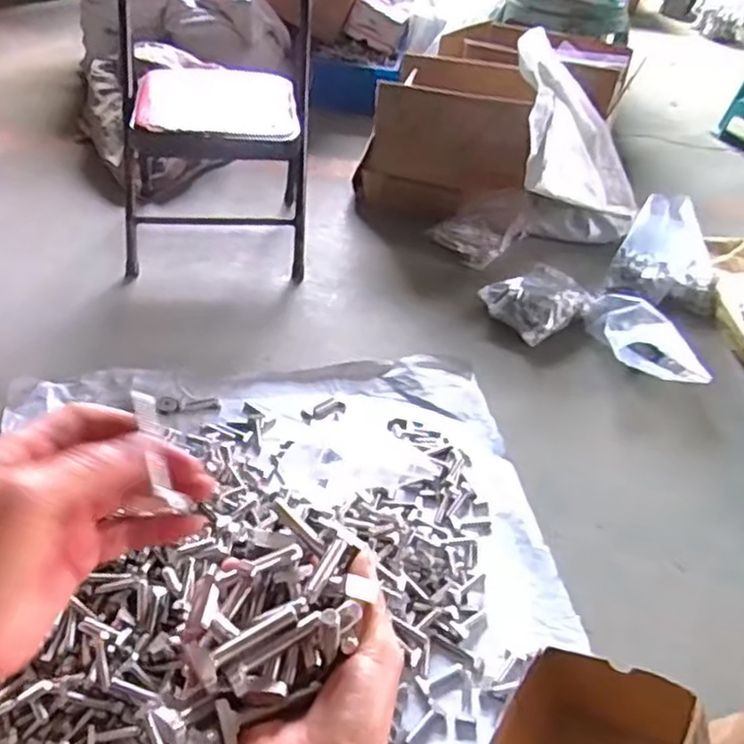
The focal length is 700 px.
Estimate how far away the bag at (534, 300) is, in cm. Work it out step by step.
Opposite edges: (499, 321), (572, 277)
Actual size ≈ 14.9 cm
Size in pixels = √((572 - 499)² + (321 - 277)²) = 85 px
Distance from the camera = focal length · actual size / size in pixels = 700 · 14.9 / 85 = 122.7 cm
